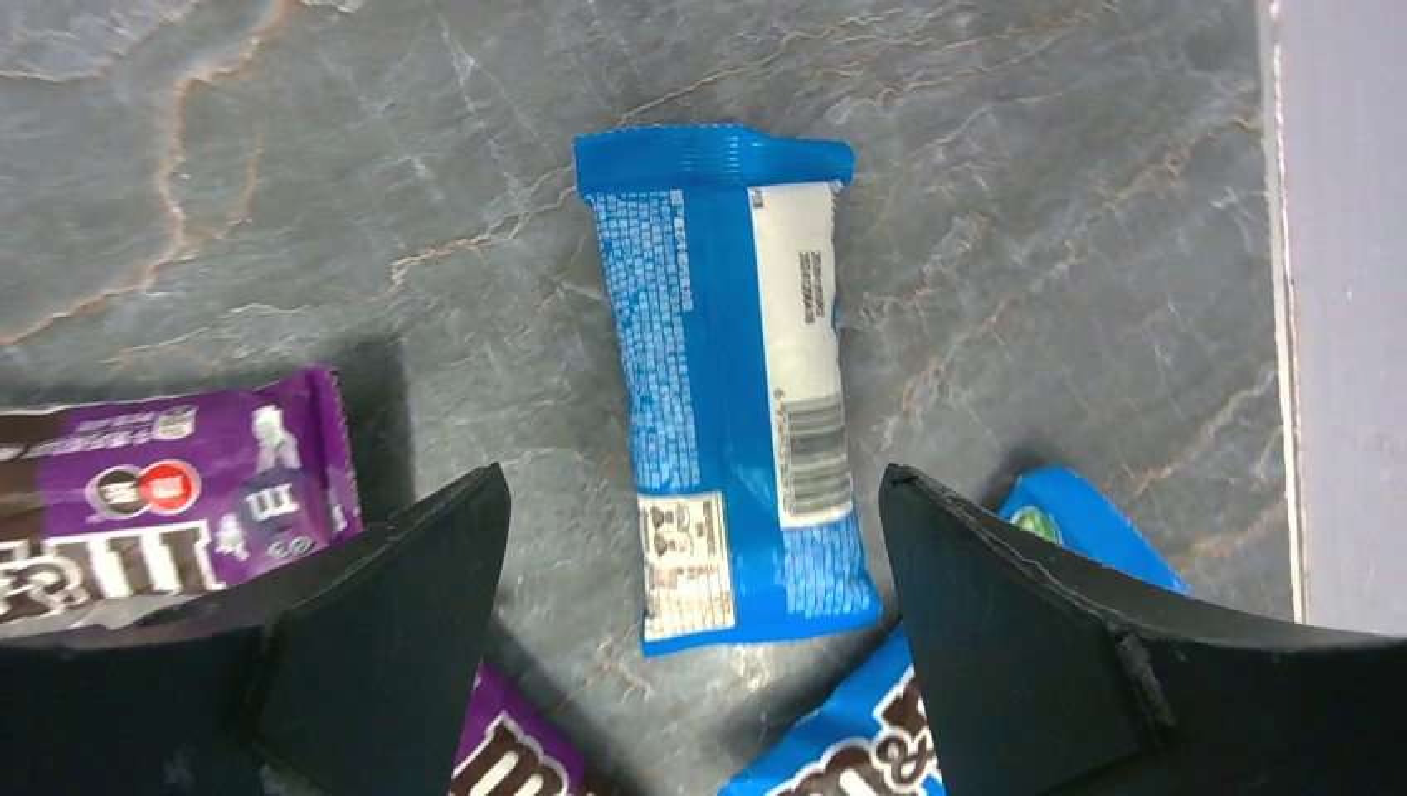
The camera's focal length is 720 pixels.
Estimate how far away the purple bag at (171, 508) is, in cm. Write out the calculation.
Physical size ≈ 4.5 cm
Endpoints: (155, 399), (184, 592)
Size in pixels = √((184 - 155)² + (592 - 399)²) = 195 px
Distance = focal length · physical size / size in pixels = 720 · 4.5 / 195 = 16.6 cm
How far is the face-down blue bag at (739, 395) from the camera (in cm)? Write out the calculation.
Physical size ≈ 12.9 cm
Endpoints: (711, 125), (766, 642)
Size in pixels = √((766 - 711)² + (642 - 125)²) = 520 px
Distance = focal length · physical size / size in pixels = 720 · 12.9 / 520 = 17.9 cm
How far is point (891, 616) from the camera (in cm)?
20.5
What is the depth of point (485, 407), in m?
0.183
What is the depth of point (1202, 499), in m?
0.208
